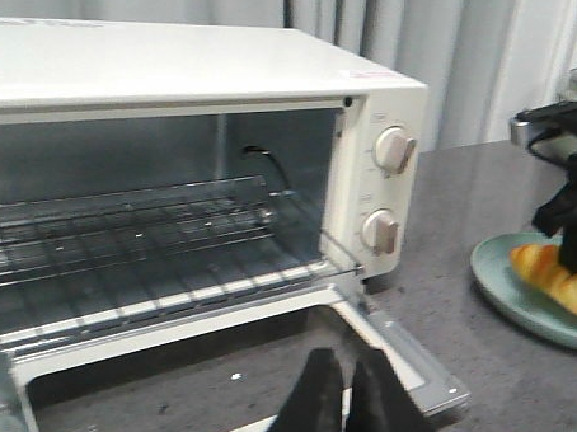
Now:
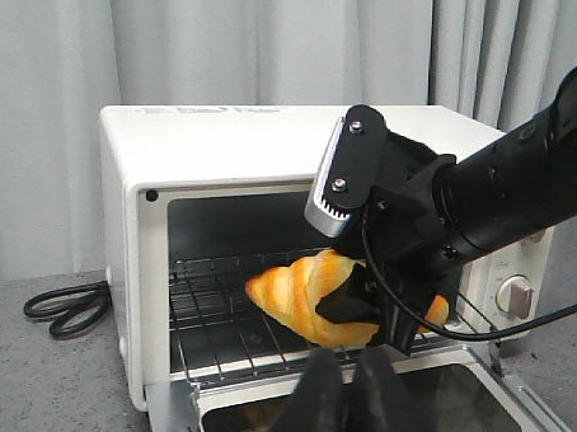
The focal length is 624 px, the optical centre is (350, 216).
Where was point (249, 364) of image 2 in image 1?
[79, 322]
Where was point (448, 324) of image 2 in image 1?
[311, 264]
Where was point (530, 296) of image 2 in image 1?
[395, 230]
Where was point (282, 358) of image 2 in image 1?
[118, 313]
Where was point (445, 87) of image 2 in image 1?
[305, 11]
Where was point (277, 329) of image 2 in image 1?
[114, 281]
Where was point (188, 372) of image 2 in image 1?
[3, 337]
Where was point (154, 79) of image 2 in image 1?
out of view
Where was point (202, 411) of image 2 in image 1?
[25, 379]
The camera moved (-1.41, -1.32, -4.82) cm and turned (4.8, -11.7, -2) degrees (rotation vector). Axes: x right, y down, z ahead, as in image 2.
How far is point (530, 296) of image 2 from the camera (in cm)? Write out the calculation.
Same point in image 1: (395, 230)
Lens distortion: small
Corrected for the turn = (395, 230) rotated by (-4.8, 11.7, 2) degrees = (526, 288)
Disparity in y = 288 - 296 = -8 px, too small to triangulate
Depth by eye ≈ 56.0 cm
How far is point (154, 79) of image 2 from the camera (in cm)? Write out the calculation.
Same point in image 1: out of view, so can't triangulate
Depth by eye ≈ 67.7 cm
